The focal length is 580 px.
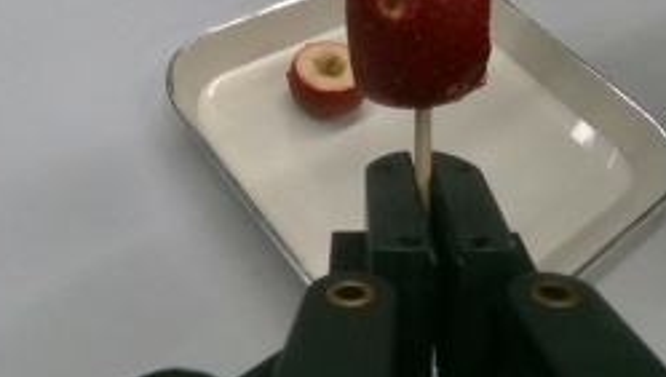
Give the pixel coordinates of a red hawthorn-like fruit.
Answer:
(421, 6)

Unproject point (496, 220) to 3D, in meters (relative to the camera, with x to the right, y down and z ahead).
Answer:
(0.023, 0.005, 0.082)

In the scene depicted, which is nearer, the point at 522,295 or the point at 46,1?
the point at 522,295

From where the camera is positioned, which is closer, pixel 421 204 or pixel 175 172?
pixel 421 204

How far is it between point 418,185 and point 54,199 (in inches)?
5.60

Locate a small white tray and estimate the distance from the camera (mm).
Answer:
(619,135), 227 mm

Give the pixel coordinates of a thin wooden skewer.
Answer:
(423, 135)

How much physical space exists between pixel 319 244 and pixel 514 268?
11.8 cm

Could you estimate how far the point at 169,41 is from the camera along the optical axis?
9.45 inches

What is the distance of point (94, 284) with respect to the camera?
177 mm

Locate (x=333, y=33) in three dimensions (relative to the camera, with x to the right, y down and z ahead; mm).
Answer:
(0, -67, 250)

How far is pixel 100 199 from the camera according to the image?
0.639 ft

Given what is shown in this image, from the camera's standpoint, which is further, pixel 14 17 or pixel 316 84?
pixel 14 17

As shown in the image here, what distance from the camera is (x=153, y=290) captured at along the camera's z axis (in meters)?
0.178

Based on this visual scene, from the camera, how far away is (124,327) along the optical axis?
0.561 feet

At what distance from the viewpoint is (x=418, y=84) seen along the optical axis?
8.7 cm

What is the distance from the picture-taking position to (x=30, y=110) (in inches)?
8.37

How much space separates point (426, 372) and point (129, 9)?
0.220m

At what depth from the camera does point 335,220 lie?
19.6 centimetres
